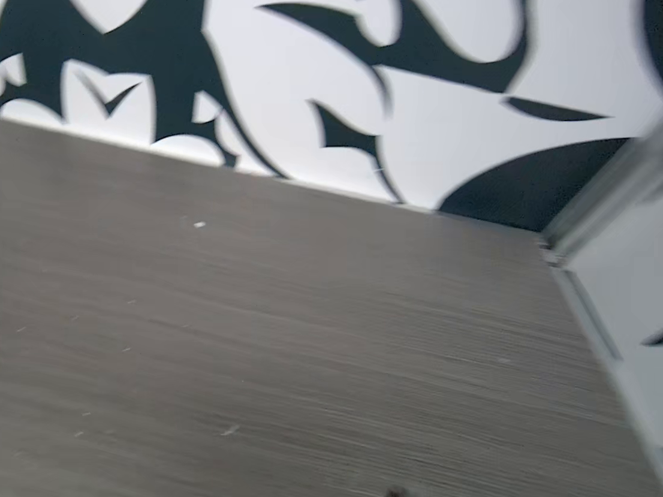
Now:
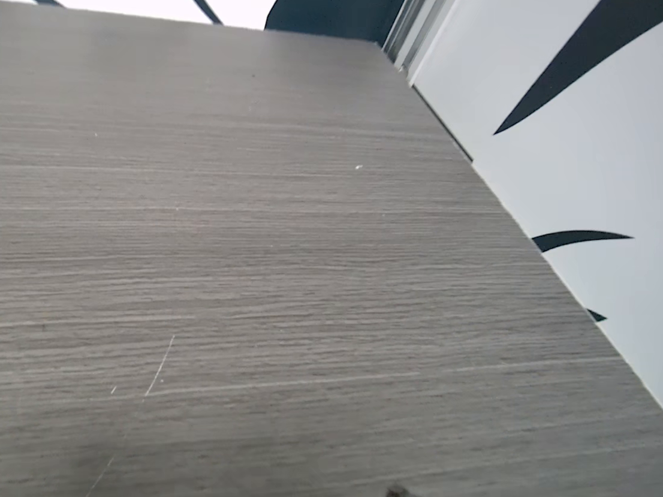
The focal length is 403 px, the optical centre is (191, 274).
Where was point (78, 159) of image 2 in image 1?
[306, 316]
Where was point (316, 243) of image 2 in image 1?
[463, 416]
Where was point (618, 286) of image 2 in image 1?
out of view
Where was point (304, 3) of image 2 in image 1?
[475, 195]
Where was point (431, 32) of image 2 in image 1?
[592, 236]
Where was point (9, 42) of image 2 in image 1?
[257, 209]
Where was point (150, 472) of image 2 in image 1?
out of view
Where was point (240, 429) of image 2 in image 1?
out of view
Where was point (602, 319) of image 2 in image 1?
out of view
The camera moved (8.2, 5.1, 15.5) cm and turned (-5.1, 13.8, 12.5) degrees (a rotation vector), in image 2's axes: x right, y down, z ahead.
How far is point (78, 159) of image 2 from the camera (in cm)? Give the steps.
In image 1: (306, 316)
Lens distortion: small, but non-square pixels can throw off triangulation
Depth by eye ≈ 23.3 cm
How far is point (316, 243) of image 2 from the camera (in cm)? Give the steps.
In image 1: (463, 416)
Lens distortion: small, but non-square pixels can throw off triangulation
Depth by eye ≈ 22.3 cm
